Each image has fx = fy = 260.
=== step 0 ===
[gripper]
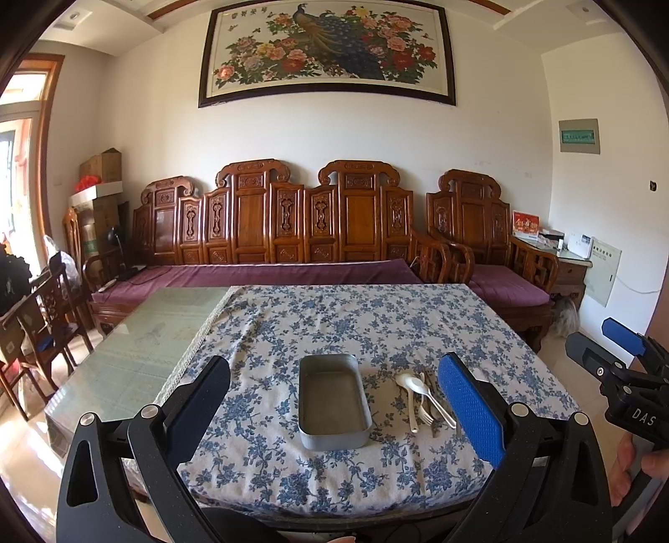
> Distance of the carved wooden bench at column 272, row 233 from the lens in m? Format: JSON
{"estimate_m": 1.60}
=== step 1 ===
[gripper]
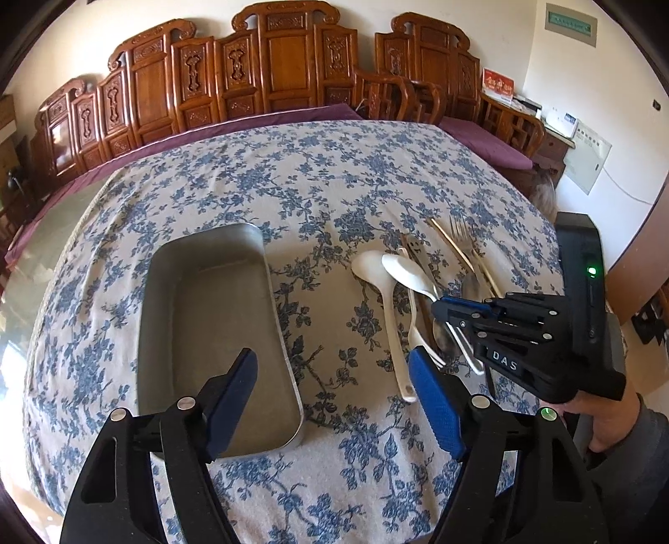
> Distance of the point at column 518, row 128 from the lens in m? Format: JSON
{"estimate_m": 0.91}
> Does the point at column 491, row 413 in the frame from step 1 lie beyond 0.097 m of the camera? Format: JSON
{"estimate": false}
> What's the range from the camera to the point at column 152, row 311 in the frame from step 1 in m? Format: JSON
{"estimate_m": 0.19}
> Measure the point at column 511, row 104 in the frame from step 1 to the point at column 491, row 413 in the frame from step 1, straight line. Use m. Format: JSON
{"estimate_m": 1.99}
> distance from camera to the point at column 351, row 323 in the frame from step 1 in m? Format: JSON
{"estimate_m": 0.24}
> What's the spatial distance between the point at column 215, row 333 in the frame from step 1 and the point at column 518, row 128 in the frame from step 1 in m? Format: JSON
{"estimate_m": 1.57}
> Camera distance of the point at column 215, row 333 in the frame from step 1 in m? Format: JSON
{"estimate_m": 0.23}
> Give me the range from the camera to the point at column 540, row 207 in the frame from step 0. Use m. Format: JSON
{"estimate_m": 1.58}
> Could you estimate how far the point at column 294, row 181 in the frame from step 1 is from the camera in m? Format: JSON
{"estimate_m": 0.39}
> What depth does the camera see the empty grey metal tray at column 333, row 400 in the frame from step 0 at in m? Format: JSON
{"estimate_m": 0.48}
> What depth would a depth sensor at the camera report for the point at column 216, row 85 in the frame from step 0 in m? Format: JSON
{"estimate_m": 1.27}
